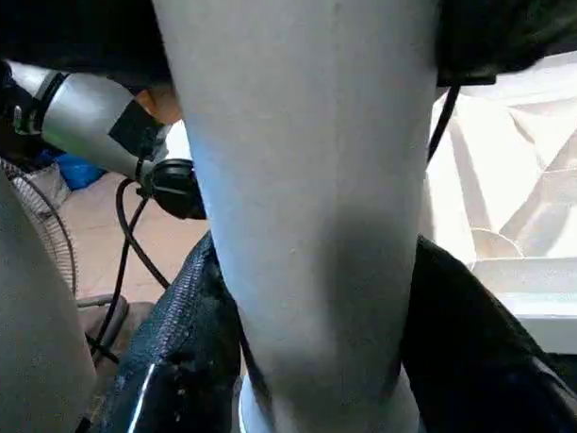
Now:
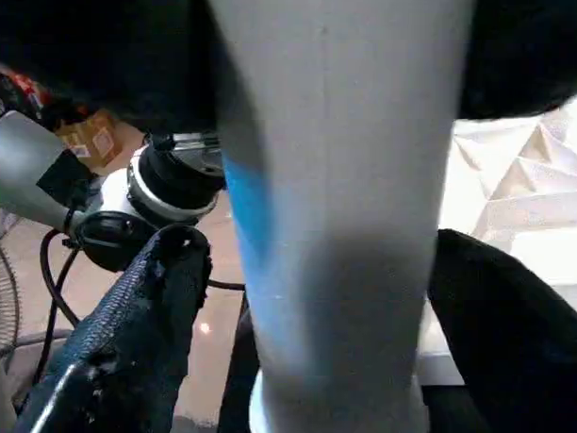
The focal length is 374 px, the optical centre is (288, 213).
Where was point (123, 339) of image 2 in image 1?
on the gripper
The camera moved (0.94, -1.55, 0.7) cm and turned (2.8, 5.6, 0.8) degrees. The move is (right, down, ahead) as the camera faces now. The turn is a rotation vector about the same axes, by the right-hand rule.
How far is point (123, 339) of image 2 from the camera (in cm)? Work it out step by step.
Match in image 1: it moves with the camera, so can't triangulate
Depth by eye ≈ 6.0 cm
